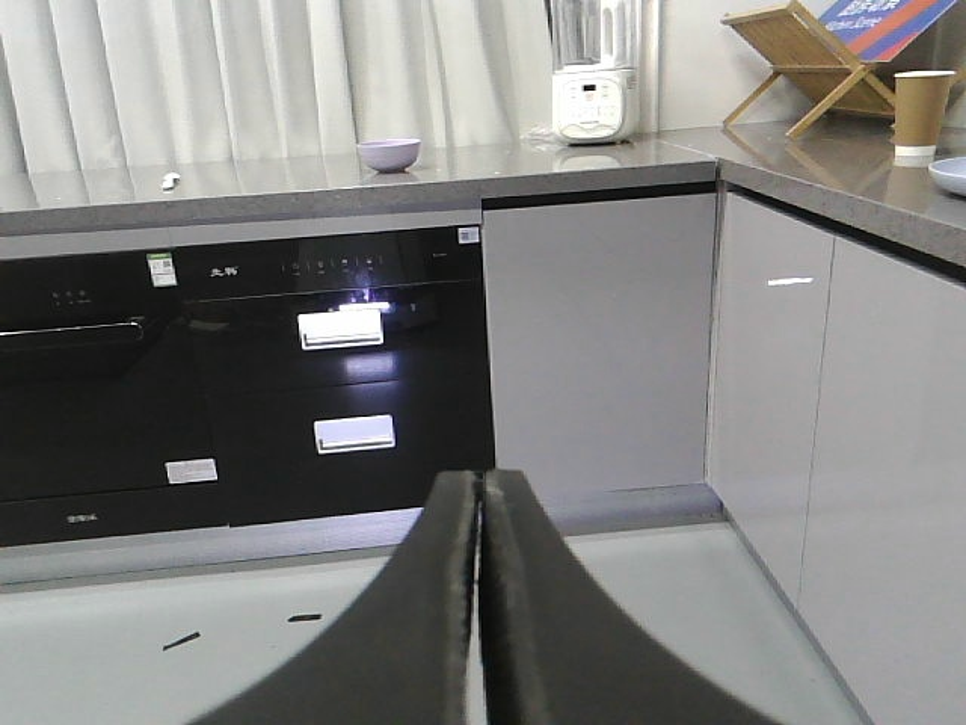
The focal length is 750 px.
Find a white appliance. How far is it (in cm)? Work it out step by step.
Position in the image: (595, 30)
Edges: (554, 71), (637, 71)
Size in pixels = 637 − 554 = 83 px
True size ≈ 18.7 cm
Distance from the camera = focal length × true size ÷ size in pixels = 750 × 18.7 ÷ 83 = 169.0 cm
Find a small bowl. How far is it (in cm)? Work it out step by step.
Position in the image: (387, 154)
Edges: (359, 155), (417, 155)
Size in pixels = 417 − 359 = 58 px
True size ≈ 11.5 cm
Distance from the camera = focal length × true size ÷ size in pixels = 750 × 11.5 ÷ 58 = 148.7 cm
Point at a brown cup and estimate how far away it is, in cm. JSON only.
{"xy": [921, 89], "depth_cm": 121.3}
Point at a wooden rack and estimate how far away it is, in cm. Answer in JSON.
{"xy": [803, 52], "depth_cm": 163.1}
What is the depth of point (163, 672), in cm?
139.1
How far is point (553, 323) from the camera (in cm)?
152.0
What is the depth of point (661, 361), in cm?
156.6
